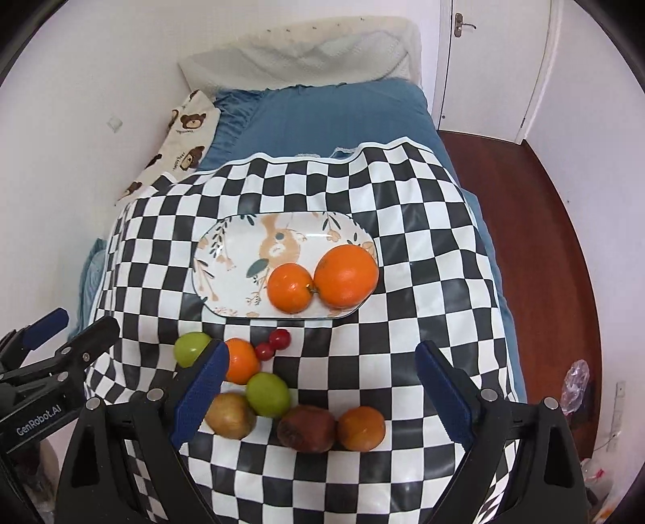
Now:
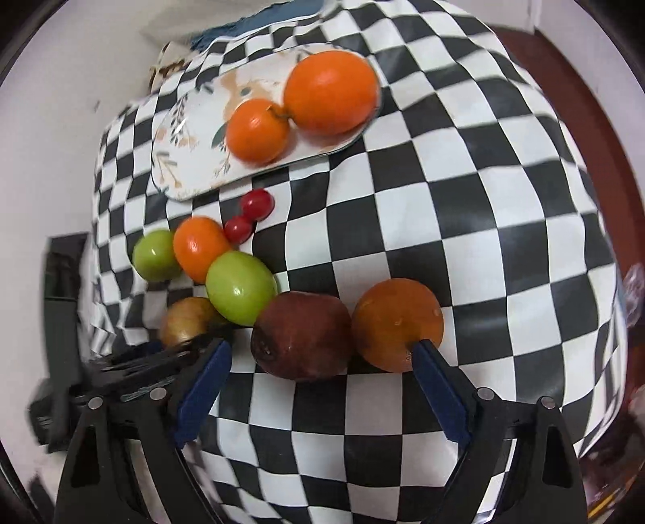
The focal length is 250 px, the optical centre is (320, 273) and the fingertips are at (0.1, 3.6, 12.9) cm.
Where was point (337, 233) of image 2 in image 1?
[334, 374]
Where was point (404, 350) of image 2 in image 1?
[365, 440]
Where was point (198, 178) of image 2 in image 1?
[232, 299]
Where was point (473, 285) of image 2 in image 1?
[404, 411]
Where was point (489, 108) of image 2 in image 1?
[443, 304]
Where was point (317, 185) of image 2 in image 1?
[323, 336]
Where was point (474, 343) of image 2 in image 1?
[402, 440]
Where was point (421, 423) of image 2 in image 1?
[369, 478]
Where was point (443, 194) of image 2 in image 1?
[397, 361]
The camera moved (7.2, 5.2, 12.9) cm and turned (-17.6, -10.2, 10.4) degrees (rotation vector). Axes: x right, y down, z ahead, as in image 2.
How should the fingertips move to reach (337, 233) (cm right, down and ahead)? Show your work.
Same point in image 1: (334, 374)
Lens distortion: too large to triangulate
Depth by eye ≈ 17.6 cm
Right of the camera = (x − centre x) × depth ÷ focal length = (337 − 320) × 17.6 ÷ 250 = 1.2 cm
Down from the camera = (y − centre y) × depth ÷ focal length = (233 − 273) × 17.6 ÷ 250 = -2.8 cm
From the fingertips = (right, down, depth) − fingertips = (1.2, -2.8, 17.6) − (0.1, 3.6, 12.9) = (1.1, -6.4, 4.7) cm
Between the fingers? no
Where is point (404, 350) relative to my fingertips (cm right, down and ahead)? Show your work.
Same point in image 1: (365, 440)
Lens distortion: too large to triangulate
Depth by eye ≈ 12.1 cm
Right of the camera ≈ 4.4 cm
Down from the camera ≈ 4.0 cm
From the fingertips = (right, down, depth) − fingertips = (4.4, 4.0, 12.1) − (0.1, 3.6, 12.9) = (4.3, 0.4, -0.8) cm
Between the fingers? maybe
